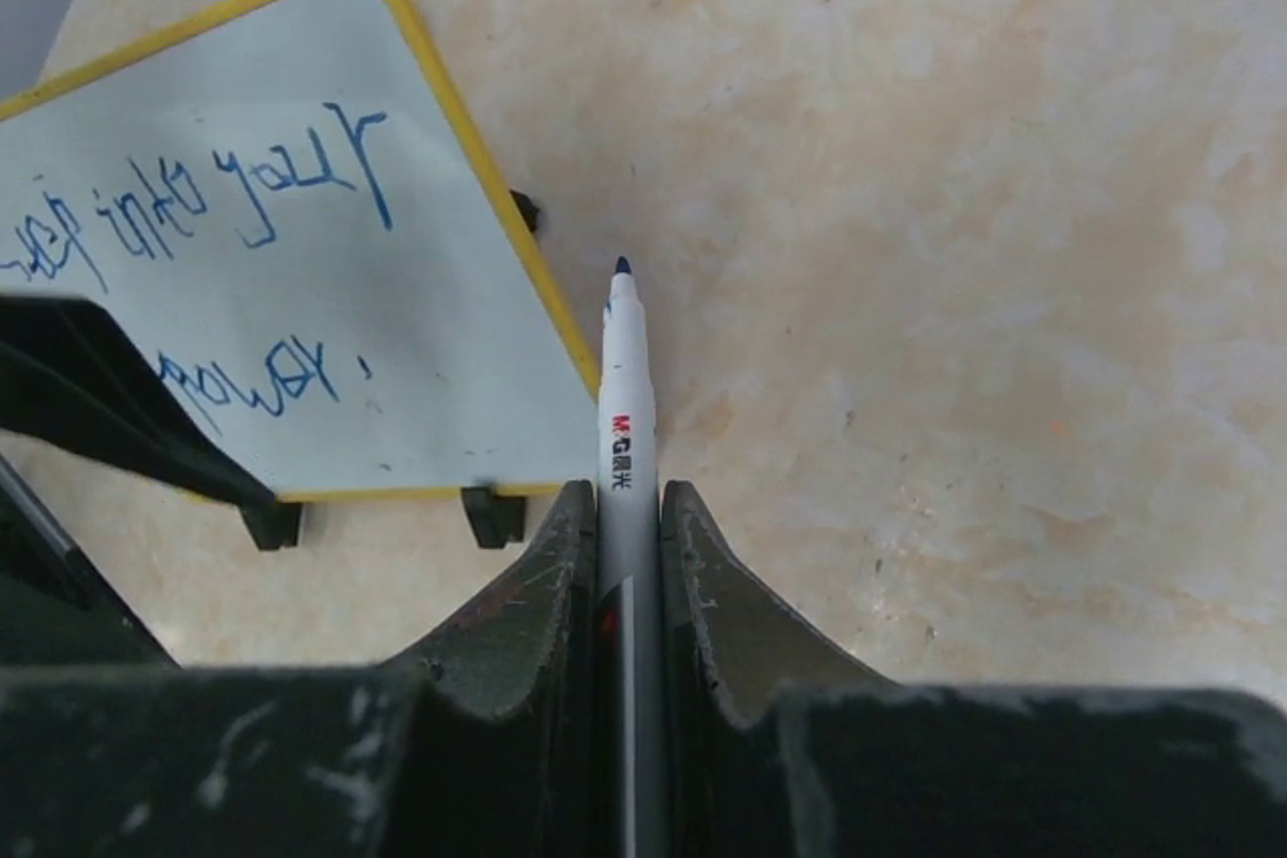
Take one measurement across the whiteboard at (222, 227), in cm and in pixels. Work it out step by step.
True size: about 21.0 cm
Opposite edges: (131, 48), (357, 493)
Apparent size = sqrt((357 - 131)^2 + (493 - 48)^2) = 499 px
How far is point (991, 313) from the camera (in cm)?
32.1
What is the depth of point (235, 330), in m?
0.367
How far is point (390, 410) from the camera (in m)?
0.367
